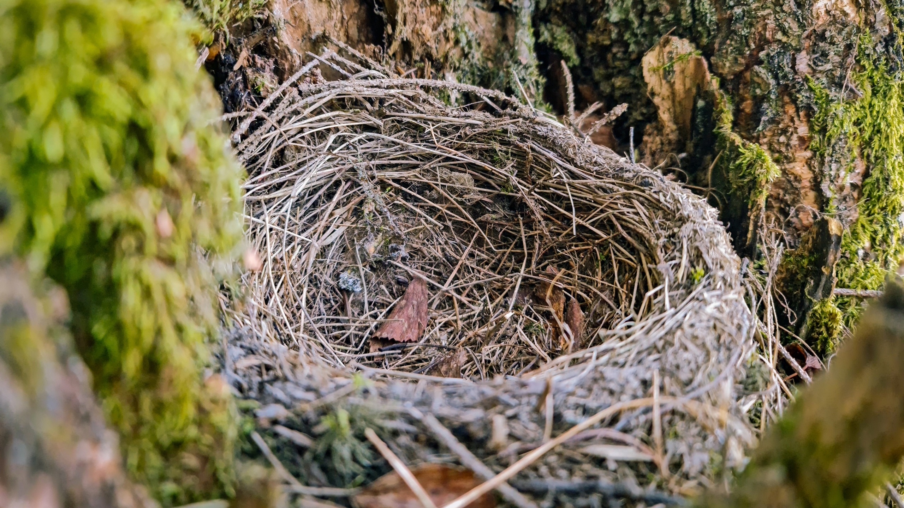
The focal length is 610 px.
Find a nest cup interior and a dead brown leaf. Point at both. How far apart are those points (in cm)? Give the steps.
Nest cup interior: pixel (449, 237), depth ≈ 14.7 cm
Dead brown leaf: pixel (553, 303), depth ≈ 13.4 cm
Difference in the image plane ≈ 2.7 cm
Depth difference = 14.7 - 13.4 = 1.3 cm
Total distance = √(difference in the image plane² + depth difference²) = √(2.7² + 1.3²) = 3.0 cm
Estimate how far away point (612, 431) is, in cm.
8.2
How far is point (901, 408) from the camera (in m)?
0.07
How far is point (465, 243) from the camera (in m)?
0.15
